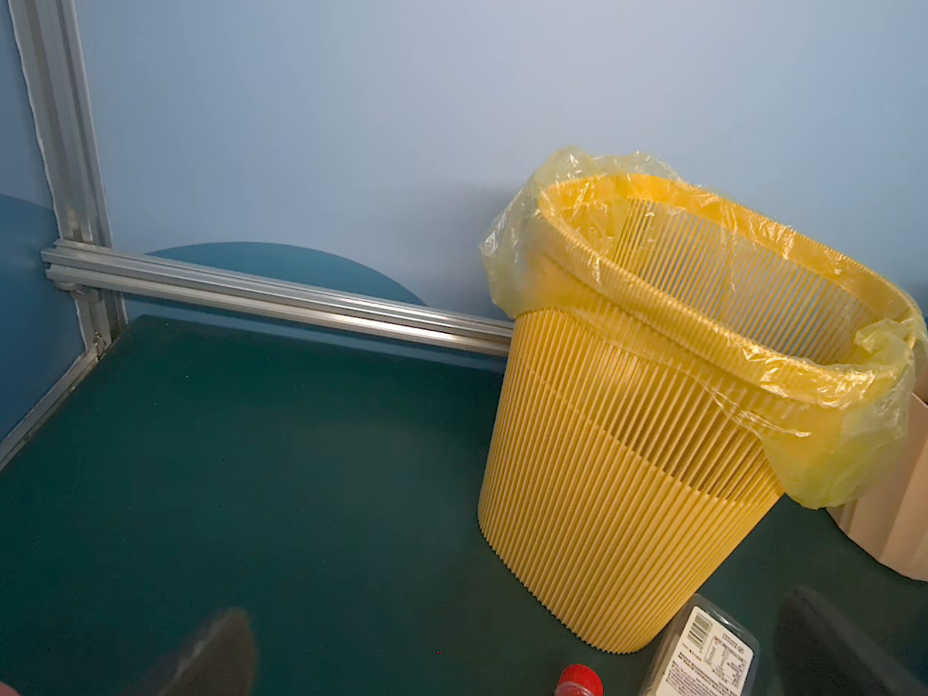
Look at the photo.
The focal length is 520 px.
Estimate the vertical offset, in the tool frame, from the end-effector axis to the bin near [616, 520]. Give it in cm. 18.7cm down
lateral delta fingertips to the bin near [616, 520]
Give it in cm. 8.0cm to the right
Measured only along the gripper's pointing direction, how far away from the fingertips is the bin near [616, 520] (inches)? around 8.0in
